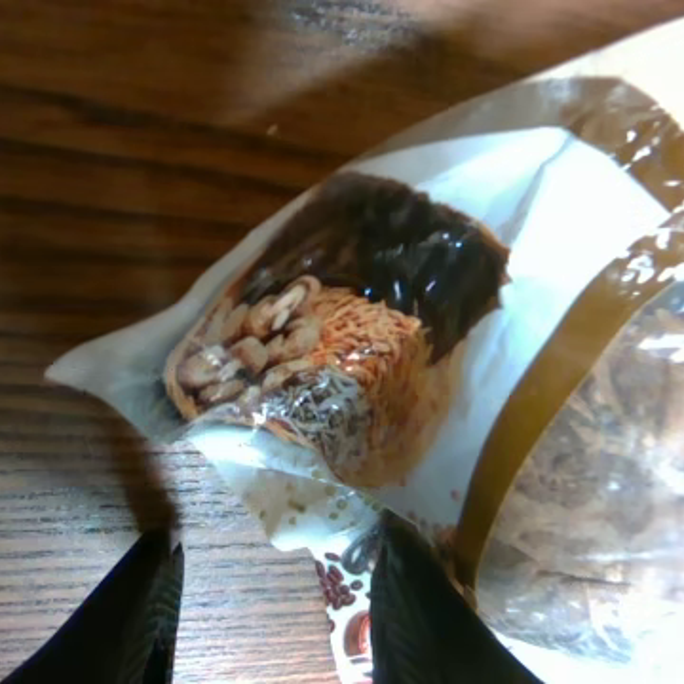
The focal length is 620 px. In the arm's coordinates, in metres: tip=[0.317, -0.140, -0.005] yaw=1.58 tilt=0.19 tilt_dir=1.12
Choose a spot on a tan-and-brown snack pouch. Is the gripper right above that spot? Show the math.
Tan-and-brown snack pouch: at (525, 344)
Spot straight below the gripper: (258, 538)
Error right in the picture ≈ 0.035 m
Error up in the picture ≈ 0.036 m
Picture right, in the arm's axes = (cos(yaw), sin(yaw)) = (cos(1.58), sin(1.58)) = (-0.009, 1.000)
Picture up, in the arm's axes = (-sin(yaw), cos(yaw)) = (-1.000, -0.009)
Move = error right × picture right + error up × picture up = 0.035 × (-0.009, 1.000) + 0.036 × (-1.000, -0.009) = (-0.036, 0.035) m
Target = tip + move = (0.317, -0.140) + (-0.036, 0.035) = (0.281, -0.105) m
Distance to move = √((-0.036)² + 0.035²) = 0.050 m
Lined up (within 0.02 m)? 0.050 ≥ 0.02, so no
